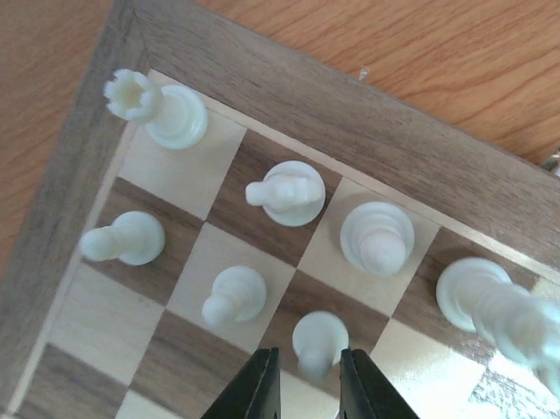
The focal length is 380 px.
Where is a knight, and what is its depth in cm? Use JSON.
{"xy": [283, 192], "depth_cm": 8.0}
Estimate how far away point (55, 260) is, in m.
0.12
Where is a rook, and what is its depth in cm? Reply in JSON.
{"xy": [156, 102], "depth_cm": 8.6}
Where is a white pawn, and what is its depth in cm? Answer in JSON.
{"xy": [318, 341], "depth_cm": 10.6}
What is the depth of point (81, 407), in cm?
12.2
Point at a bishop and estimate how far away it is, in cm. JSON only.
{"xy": [376, 236], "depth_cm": 7.7}
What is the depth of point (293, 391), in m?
0.11
